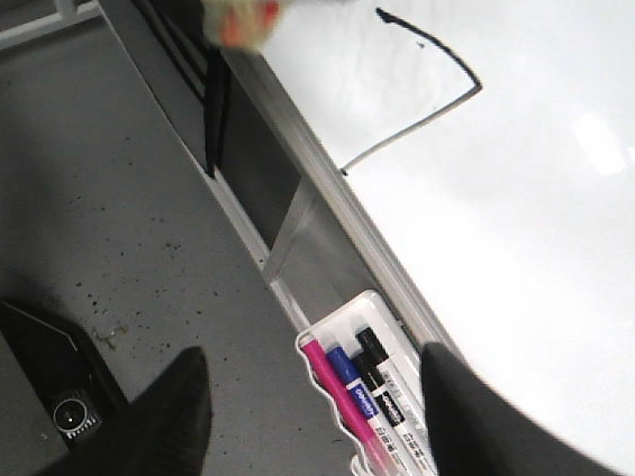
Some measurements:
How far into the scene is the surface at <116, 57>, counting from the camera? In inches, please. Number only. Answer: 50
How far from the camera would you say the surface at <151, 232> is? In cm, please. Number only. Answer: 115
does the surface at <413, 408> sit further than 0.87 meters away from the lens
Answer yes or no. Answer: no
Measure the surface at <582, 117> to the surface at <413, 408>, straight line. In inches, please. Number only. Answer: 11
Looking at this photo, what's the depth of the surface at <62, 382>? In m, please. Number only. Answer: 0.91
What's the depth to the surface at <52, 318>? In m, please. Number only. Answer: 1.02
